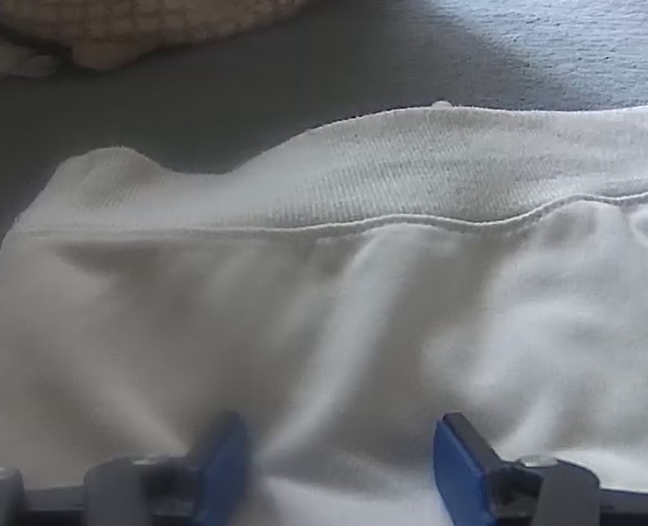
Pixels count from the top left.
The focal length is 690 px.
Query: From the camera's point of view, which is nearer: the surface at (353, 240) or the surface at (357, 150)?
Result: The surface at (353, 240).
Query: Give me the depth of the surface at (98, 377). Roughly is fine.
Result: 16 cm.
Query: Give the depth of the surface at (94, 41) relative to the camera. Roughly is fine.
Result: 35 cm.
Query: How far does the surface at (466, 364) lie from the point of view of this shot? Roughly is fine.
Result: 17 cm.
